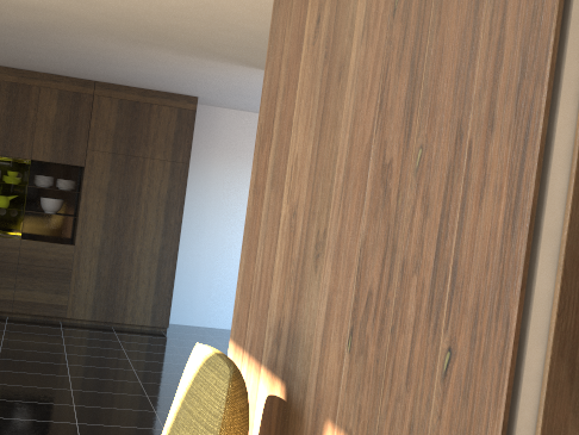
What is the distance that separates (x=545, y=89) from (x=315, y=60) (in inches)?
63.0

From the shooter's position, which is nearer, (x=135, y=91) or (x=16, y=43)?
(x=16, y=43)

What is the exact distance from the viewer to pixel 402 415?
2.14m

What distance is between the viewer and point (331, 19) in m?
3.11

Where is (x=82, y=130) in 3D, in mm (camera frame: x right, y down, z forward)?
(-2271, -956, 11736)

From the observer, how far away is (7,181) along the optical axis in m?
12.0

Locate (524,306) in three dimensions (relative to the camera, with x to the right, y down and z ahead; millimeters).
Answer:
(392, 149, 1743)

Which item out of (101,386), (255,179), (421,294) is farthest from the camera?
(101,386)

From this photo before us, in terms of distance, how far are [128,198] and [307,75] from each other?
8771 mm

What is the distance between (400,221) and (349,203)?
1.34 feet

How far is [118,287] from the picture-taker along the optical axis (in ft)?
39.0

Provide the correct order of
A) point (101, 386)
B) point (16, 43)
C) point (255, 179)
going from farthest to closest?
1. point (16, 43)
2. point (101, 386)
3. point (255, 179)

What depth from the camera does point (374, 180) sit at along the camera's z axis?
252 centimetres

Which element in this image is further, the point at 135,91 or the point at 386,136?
the point at 135,91

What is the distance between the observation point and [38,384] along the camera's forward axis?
26.3ft

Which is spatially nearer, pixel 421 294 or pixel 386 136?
pixel 421 294

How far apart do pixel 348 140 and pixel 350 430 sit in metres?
0.77

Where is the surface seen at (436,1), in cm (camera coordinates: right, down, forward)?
(31, -46, 225)

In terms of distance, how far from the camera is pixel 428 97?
2230 millimetres

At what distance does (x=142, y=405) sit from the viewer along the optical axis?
7698 mm

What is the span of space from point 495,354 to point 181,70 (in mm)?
8293

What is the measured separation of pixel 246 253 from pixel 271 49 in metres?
0.76

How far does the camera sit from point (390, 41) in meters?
2.54
